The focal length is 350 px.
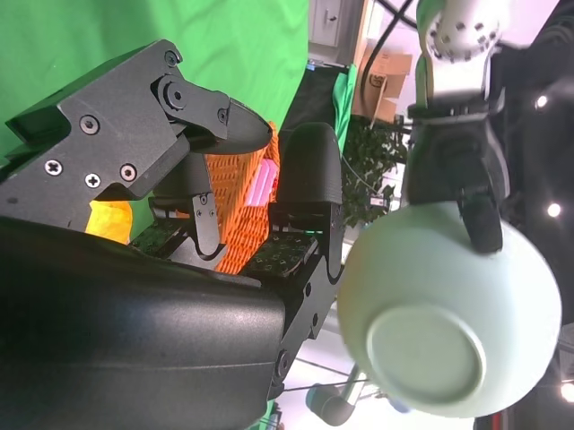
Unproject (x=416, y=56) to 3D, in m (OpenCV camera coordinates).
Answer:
(0.884, -1.105, 2.429)

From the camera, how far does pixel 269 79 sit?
2.165 ft

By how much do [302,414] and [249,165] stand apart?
1.98 meters

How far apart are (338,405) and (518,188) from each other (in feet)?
15.23

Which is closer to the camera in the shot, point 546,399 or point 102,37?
point 102,37

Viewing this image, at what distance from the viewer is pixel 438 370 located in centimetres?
27.2

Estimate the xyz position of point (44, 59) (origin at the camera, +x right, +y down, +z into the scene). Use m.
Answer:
(-0.146, -0.092, 0.204)

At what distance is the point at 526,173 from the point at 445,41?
5.42 metres

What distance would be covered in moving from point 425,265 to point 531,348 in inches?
3.64

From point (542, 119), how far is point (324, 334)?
179.22 inches

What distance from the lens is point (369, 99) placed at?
2548mm

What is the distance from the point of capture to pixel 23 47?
19.1 cm

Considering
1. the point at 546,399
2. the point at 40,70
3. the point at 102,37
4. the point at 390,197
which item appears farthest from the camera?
the point at 546,399

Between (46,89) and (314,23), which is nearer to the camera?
(46,89)

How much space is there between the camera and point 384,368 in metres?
0.29

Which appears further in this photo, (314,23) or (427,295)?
(314,23)

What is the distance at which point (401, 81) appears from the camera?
242.1 cm

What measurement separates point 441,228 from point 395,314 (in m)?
0.08

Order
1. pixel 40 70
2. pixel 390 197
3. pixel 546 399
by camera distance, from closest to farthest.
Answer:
pixel 40 70 → pixel 390 197 → pixel 546 399

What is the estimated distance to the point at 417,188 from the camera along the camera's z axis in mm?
331

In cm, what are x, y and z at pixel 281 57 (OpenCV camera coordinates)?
(-1.9, -31.4, 69.6)

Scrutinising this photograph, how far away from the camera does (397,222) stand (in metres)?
0.32

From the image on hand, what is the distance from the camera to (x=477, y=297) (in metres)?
0.25
